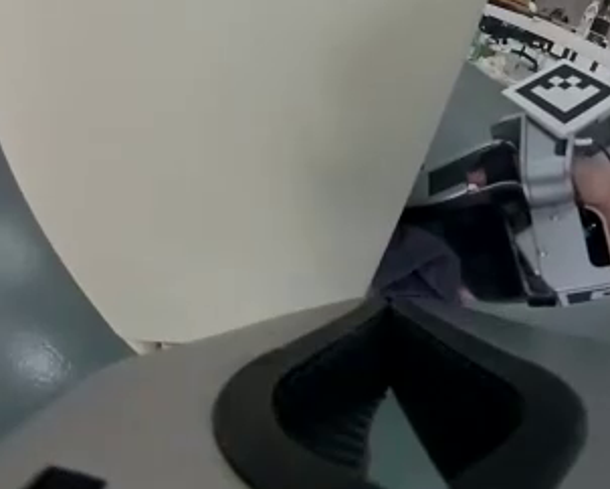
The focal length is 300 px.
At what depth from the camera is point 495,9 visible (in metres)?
0.91

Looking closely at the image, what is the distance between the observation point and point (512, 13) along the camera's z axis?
2.737 feet

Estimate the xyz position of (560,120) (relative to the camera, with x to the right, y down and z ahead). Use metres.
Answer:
(0.145, -0.063, 0.124)

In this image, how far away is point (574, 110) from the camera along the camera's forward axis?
0.399 ft

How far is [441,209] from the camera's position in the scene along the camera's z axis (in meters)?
0.19

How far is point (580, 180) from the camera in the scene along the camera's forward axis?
0.12 metres

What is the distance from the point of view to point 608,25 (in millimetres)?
686

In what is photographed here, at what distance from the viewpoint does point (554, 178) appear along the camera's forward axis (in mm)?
124

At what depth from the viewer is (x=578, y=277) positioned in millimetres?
118

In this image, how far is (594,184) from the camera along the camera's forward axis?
0.384 ft
